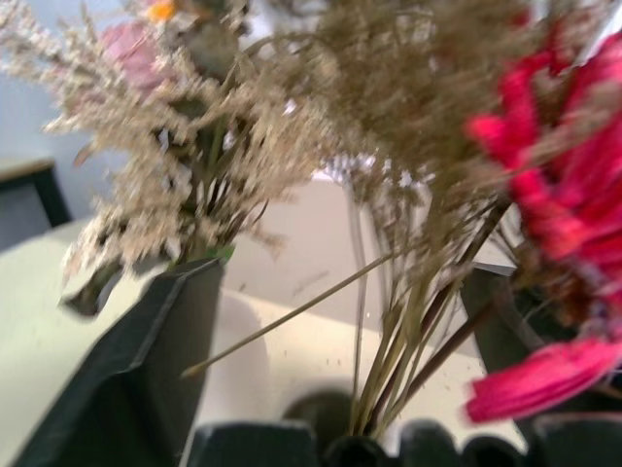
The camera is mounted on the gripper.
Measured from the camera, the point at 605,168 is seven centimetres away.
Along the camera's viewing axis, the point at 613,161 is seven centimetres out.
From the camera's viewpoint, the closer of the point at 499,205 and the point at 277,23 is the point at 499,205.
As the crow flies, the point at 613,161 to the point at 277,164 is eleven centimetres.
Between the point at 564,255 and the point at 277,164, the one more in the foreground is the point at 564,255.
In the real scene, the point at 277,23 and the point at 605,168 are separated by eleven centimetres, point to point.
